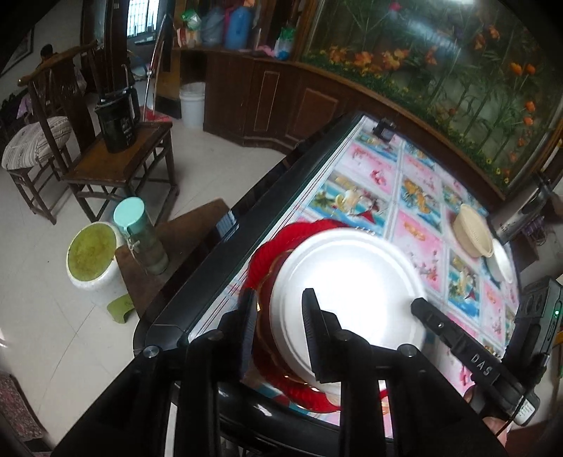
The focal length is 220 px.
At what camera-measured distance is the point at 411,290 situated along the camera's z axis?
7.10 inches

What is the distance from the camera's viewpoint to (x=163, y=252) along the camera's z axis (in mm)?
454

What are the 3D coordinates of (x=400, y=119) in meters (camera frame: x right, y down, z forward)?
(0.729, -0.712, 1.006)

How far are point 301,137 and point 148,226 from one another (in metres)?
1.377

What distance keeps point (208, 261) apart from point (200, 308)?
0.180 ft

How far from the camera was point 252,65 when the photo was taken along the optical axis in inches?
40.56

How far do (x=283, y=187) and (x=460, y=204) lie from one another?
551mm

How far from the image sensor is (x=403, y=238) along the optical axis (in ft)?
1.058

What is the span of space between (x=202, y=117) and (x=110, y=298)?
5.077 ft

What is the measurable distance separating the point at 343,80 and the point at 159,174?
1.275 m

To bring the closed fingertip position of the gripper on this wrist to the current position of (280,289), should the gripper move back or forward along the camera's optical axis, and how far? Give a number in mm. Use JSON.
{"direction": "forward", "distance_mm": 36}

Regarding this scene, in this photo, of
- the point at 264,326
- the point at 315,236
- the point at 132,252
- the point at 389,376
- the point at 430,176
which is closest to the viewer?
the point at 389,376

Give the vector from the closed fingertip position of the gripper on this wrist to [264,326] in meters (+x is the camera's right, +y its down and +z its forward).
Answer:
(-0.011, 0.036, 0.034)

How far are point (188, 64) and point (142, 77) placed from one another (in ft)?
6.528

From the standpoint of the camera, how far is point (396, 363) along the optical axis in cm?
6.4

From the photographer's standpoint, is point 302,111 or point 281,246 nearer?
point 281,246

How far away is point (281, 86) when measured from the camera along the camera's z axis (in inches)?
46.81

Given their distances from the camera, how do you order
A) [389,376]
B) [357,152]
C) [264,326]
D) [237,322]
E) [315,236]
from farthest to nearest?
[357,152], [315,236], [264,326], [237,322], [389,376]

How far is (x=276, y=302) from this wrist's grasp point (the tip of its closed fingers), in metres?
0.034

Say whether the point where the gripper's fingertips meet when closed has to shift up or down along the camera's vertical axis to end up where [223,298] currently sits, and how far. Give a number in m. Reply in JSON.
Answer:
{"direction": "down", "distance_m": 0.027}

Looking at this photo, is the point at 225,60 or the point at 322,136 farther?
the point at 225,60

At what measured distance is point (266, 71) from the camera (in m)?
1.084

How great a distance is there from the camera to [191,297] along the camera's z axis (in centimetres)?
20.3

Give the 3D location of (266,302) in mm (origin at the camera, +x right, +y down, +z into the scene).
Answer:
(-11, 53, 175)

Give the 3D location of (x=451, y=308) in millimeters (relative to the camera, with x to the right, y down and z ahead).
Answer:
(290, 118, 265)

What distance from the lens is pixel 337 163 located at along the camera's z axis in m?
0.393

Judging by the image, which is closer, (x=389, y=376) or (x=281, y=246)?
(x=389, y=376)
